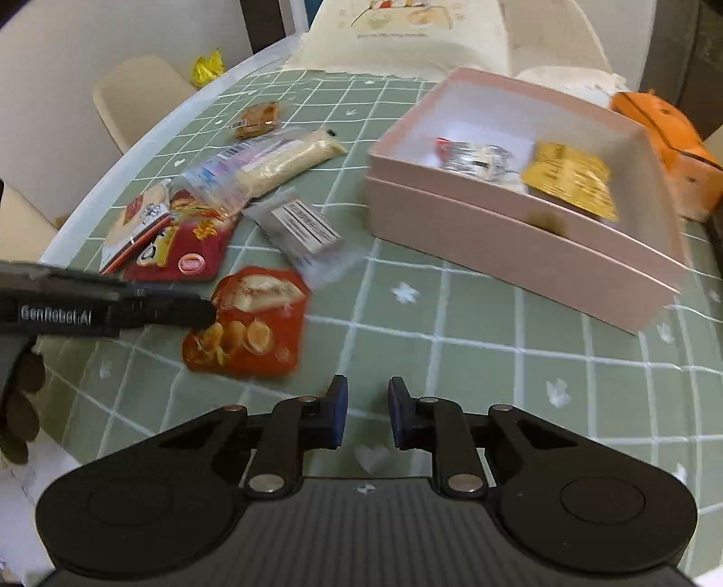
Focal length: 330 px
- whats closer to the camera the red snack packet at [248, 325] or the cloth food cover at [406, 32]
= red snack packet
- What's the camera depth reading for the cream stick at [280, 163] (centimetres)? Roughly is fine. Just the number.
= 26
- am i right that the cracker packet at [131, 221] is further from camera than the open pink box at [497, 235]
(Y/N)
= Y
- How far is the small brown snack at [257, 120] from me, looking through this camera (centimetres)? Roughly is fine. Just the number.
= 32
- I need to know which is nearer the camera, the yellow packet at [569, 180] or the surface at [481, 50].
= yellow packet at [569, 180]
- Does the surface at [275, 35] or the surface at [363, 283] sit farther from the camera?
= surface at [275, 35]
